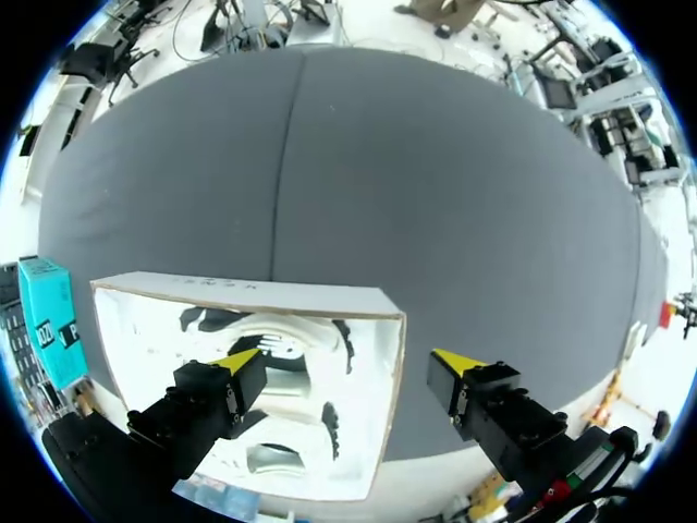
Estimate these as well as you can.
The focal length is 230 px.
<question>Compare the spot at <420, 455> with the spot at <276, 142>: which one is closer to the camera?</question>
<answer>spot at <276, 142></answer>
<question>Is it the spot at <305, 293> or the spot at <522, 262> that's farther from the camera?</question>
<answer>spot at <522, 262></answer>
<question>Between the spot at <426, 284> and the spot at <420, 455>, how far is it? (Unit: centimeters) Number only.</question>
<answer>32.7</answer>
<question>the depth at the spot at <426, 284>? (Unit: centimeters) Number only.</question>
<answer>26.9</answer>
<question>Estimate the camera's range to the spot at <405, 367>. (Unit: centimeters) Number only.</question>
<answer>27.8</answer>
<question>Please tell me the depth of the spot at <176, 146> as seen from the camera. (Unit: centimeters) Number only.</question>
<answer>23.3</answer>
<question>Using depth, how far is the spot at <405, 367> from the spot at <276, 142>? (Unit: centimeters) Number only.</question>
<answer>33.3</answer>
